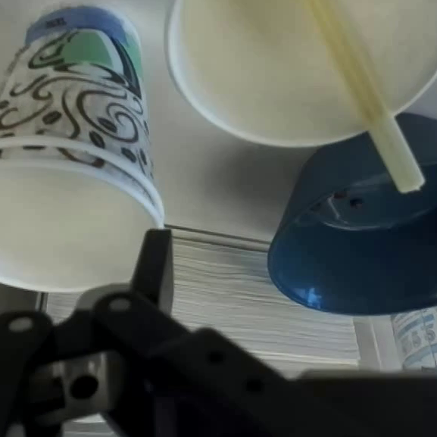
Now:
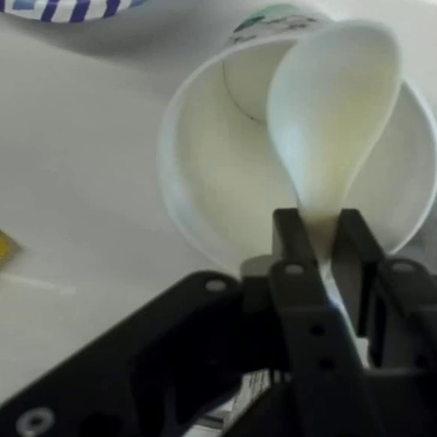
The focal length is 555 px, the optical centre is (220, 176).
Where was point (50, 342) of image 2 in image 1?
out of view
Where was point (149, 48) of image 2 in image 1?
out of view
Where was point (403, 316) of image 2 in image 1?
on the gripper
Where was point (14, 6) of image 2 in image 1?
out of view
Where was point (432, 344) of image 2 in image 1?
on the gripper
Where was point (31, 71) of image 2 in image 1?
out of view
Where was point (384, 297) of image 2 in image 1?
on the gripper
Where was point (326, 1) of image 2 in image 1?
out of view
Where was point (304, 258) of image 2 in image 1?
on the gripper
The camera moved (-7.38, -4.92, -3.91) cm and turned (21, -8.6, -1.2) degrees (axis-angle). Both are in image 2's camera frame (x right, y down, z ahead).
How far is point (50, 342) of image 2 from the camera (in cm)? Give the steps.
Match in image 1: out of view, so can't triangulate
Estimated depth ≈ 37.5 cm
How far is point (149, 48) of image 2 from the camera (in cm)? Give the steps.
Match in image 1: out of view, so can't triangulate
Estimated depth ≈ 27.1 cm
